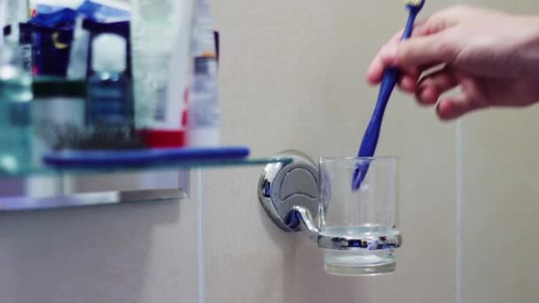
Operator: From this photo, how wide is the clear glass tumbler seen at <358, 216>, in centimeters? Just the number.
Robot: 7.1
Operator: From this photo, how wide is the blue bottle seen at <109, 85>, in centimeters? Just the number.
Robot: 3.0
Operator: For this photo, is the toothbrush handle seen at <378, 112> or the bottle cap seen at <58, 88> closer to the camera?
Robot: bottle cap
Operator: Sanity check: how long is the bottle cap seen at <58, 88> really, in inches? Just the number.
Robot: 1.4
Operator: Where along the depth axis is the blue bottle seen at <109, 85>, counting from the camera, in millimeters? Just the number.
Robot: 690
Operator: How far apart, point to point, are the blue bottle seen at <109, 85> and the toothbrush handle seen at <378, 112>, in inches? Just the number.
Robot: 11.7
